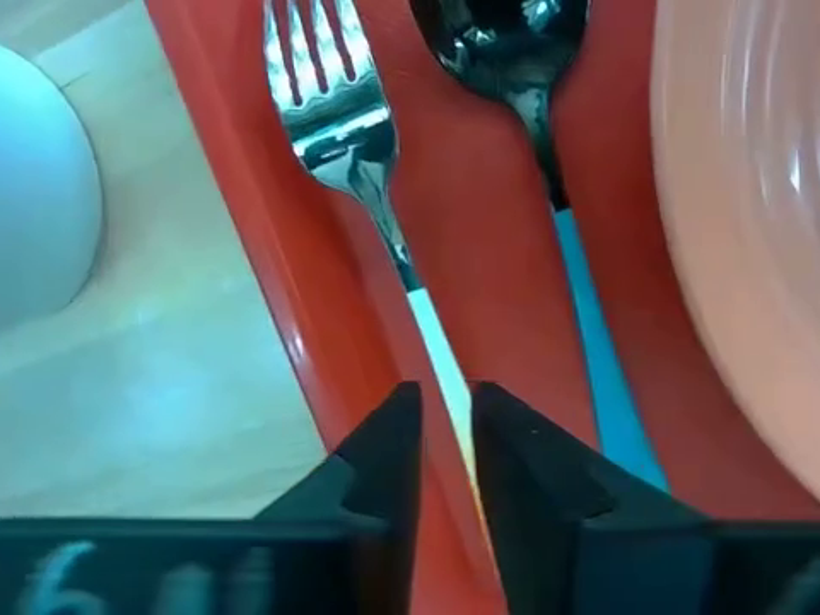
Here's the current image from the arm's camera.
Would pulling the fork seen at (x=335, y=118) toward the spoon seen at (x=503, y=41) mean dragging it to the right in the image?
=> yes
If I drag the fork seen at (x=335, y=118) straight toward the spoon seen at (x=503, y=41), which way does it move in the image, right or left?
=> right
